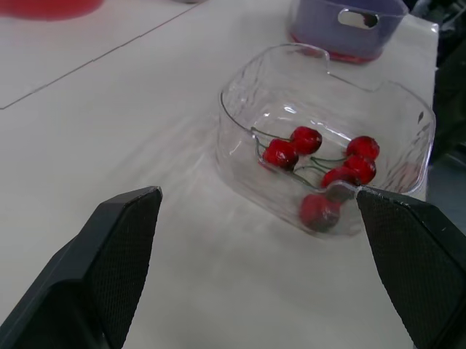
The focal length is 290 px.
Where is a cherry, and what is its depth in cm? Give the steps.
Position in the image: (306, 139)
Opposite edges: (291, 140), (322, 140)
Apparent size = 322 - 291 = 31 px
Physical size ≈ 3.0 cm
Depth = focal length * physical size / apparent size = 290 * 3.0 / 31 = 28.1 cm
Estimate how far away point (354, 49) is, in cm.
40.9
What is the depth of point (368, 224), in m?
0.09
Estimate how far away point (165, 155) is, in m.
0.26
